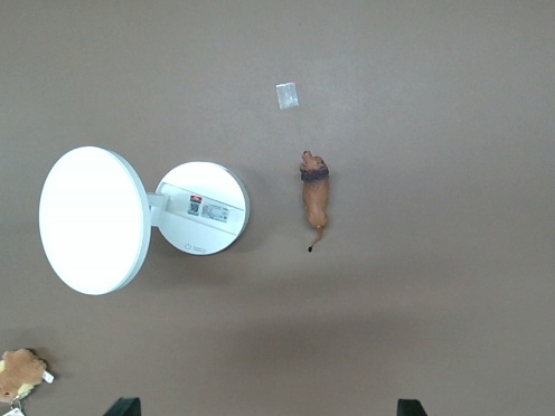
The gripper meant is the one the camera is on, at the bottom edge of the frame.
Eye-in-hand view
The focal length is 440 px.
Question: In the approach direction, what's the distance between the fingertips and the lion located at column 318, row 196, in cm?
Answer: 37.0 centimeters

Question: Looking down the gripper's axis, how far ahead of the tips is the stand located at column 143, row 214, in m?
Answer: 0.164 meters

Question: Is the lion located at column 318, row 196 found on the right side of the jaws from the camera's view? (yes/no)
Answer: Yes

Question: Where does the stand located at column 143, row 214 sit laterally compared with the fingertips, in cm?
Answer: Left: 10.4 centimeters

